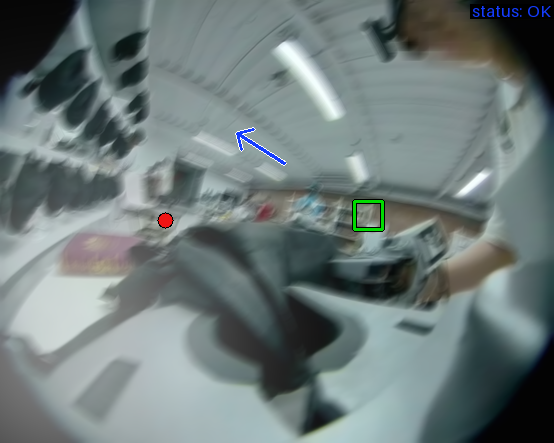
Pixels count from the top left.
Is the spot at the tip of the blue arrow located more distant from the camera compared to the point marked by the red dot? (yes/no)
yes

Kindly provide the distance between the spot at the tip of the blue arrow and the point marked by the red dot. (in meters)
About 2.98m.

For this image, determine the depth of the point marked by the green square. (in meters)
Somewhere near 3.23m.

